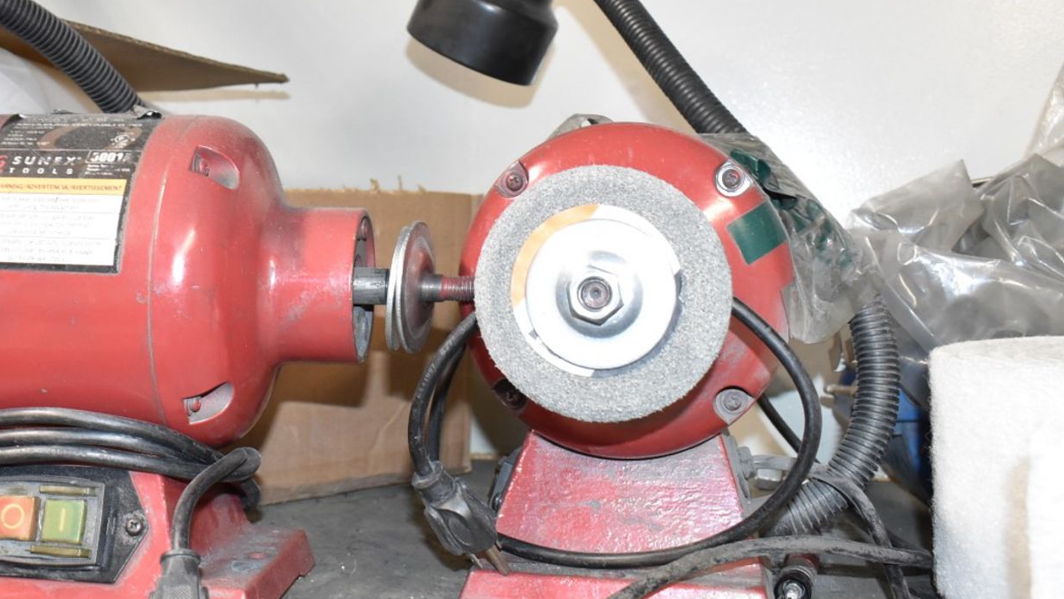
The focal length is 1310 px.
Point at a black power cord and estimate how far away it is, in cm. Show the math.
Position in the image: (547, 555)
Opposite edges: (413, 467), (814, 454)
Span in pixels = √((814 − 413)² + (467 − 454)²) = 401 px
True span ≈ 20.4 cm
Distance = focal length × true span ÷ span in pixels = 1310 × 20.4 ÷ 401 = 66.6 cm
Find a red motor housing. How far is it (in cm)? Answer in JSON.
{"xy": [97, 270], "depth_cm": 65.4}
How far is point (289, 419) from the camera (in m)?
0.91
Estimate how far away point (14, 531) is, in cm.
68.2
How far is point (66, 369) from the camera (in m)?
0.67
